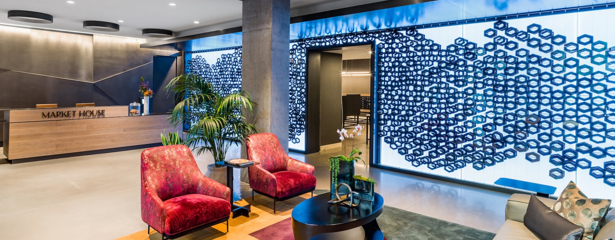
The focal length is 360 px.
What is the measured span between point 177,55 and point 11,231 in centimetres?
900

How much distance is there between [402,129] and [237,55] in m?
5.40

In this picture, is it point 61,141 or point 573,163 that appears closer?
point 573,163

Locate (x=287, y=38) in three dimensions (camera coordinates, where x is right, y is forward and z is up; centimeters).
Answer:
(-33, 575, 129)

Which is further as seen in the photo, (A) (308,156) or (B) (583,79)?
(A) (308,156)

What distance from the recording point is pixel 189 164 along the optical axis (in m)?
3.91

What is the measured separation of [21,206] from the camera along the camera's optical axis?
4.44 metres

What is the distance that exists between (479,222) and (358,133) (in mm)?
1853

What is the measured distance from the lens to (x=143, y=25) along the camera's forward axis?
28.3 feet

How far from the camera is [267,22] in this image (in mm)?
5490

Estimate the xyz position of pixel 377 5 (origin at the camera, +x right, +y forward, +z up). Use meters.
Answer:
(0.98, 5.16, 1.61)

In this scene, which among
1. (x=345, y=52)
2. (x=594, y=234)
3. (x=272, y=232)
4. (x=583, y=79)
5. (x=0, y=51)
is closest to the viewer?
(x=594, y=234)

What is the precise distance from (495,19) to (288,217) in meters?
4.25

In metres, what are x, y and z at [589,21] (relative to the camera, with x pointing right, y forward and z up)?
(3.69, 4.83, 1.29)

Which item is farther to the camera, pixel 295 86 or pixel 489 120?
pixel 295 86

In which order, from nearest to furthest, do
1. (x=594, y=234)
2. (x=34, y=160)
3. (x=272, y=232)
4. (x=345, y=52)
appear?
(x=594, y=234) < (x=272, y=232) < (x=34, y=160) < (x=345, y=52)

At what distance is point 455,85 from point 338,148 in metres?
3.69

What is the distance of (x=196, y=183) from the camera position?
3879 millimetres

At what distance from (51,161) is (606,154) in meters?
9.38

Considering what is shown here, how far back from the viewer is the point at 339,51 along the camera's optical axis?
932 centimetres

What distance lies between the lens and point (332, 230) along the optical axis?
2.94 metres

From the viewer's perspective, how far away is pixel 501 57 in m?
5.51

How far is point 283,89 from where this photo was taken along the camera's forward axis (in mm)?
5740
